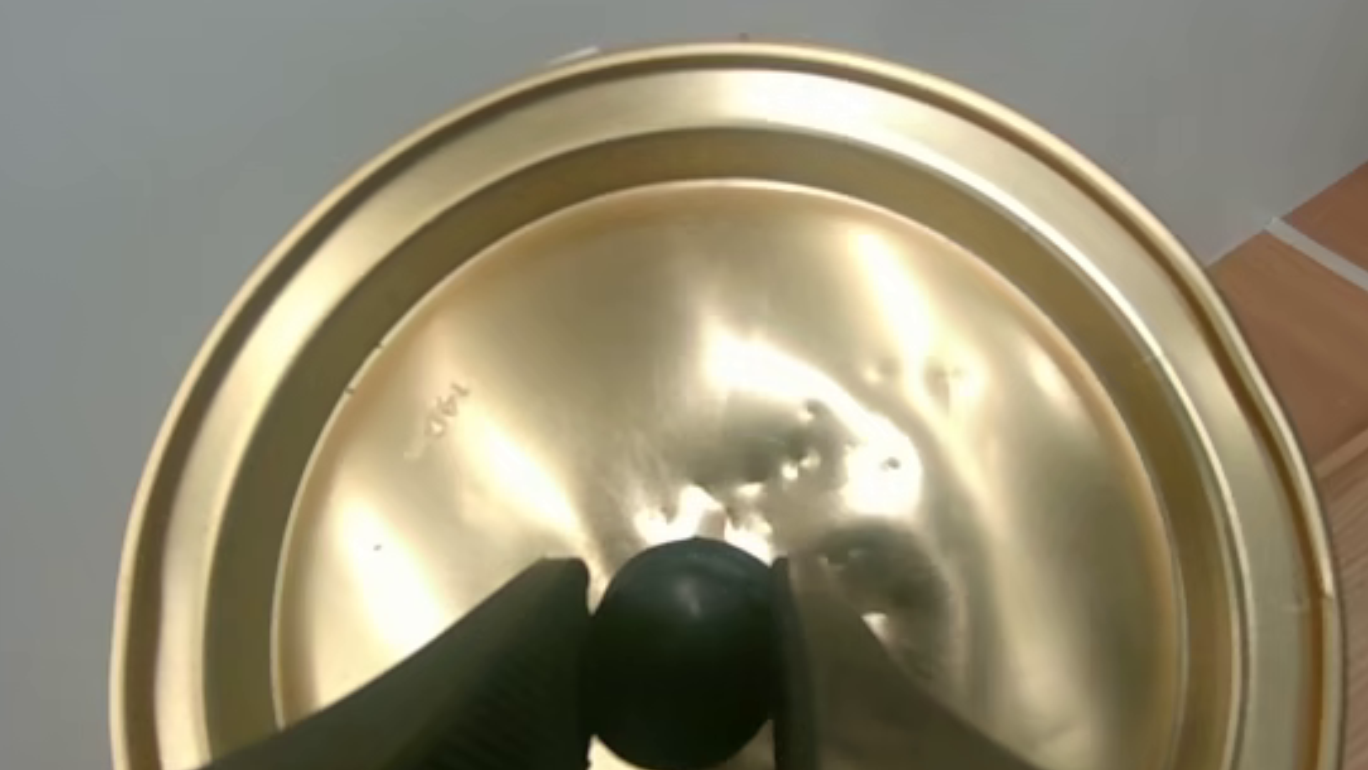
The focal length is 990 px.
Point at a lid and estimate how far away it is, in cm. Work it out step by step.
Position in the image: (776, 299)
Endpoints: (188, 376), (1322, 541)
Apparent size = sqrt((1322 - 188)^2 + (541 - 376)^2) = 1146 px
Physical size: about 16.0 cm
Depth = focal length * physical size / apparent size = 990 * 16.0 / 1146 = 13.8 cm
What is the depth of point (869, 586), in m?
0.140
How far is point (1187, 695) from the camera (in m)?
0.134
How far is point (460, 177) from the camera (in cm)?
14.6
